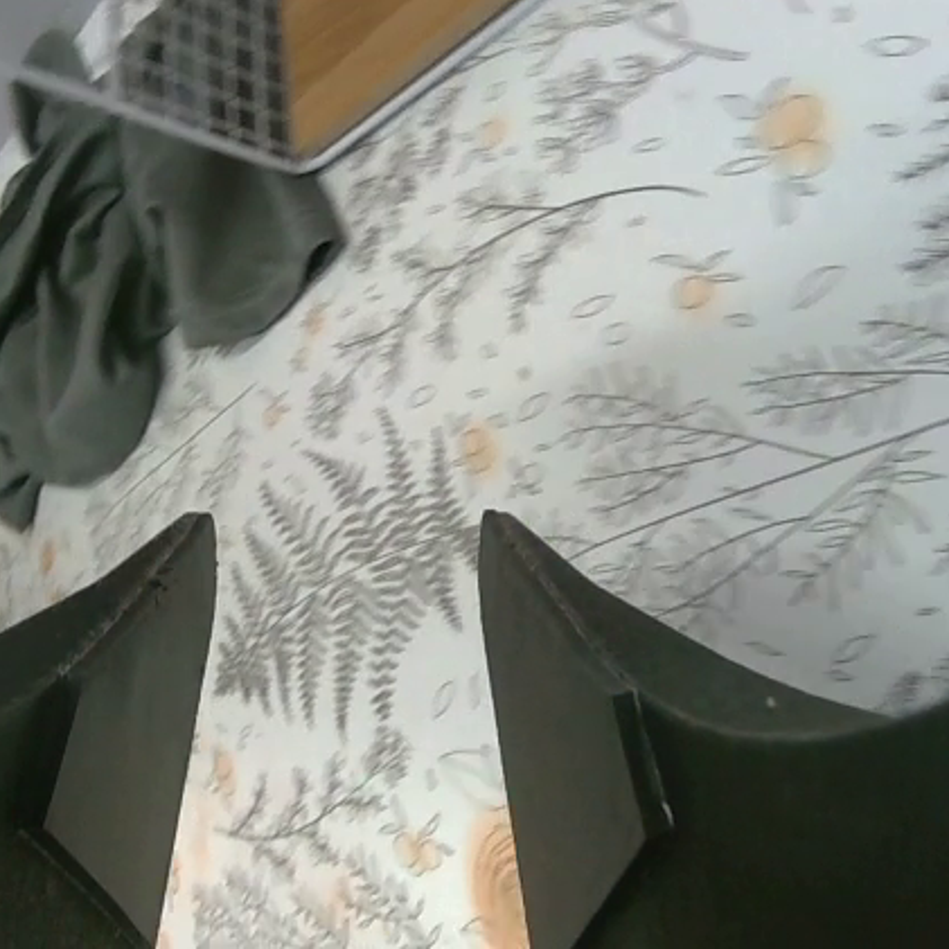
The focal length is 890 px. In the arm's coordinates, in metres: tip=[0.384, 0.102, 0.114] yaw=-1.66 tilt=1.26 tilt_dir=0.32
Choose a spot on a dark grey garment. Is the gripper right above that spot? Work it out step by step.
Dark grey garment: at (131, 233)
Going straight down, the gripper lands at: (669, 550)
Error right in the picture: about -0.230 m
Error up in the picture: about 0.145 m
Picture right, in the arm's axes = (cos(yaw), sin(yaw)) = (cos(-1.66), sin(-1.66)) = (-0.089, -0.996)
Picture up, in the arm's axes = (-sin(yaw), cos(yaw)) = (0.996, -0.089)
Move = error right * picture right + error up * picture up = -0.230 * (-0.089, -0.996) + 0.145 * (0.996, -0.089) = (0.165, 0.216) m
Goal = tip + move = (0.384, 0.102) + (0.165, 0.216) = (0.549, 0.318) m
Length of the move = sqrt(0.165^2 + 0.216^2) = 0.272 m
Lined up (within 0.02 m)? 0.272 >= 0.02, so no
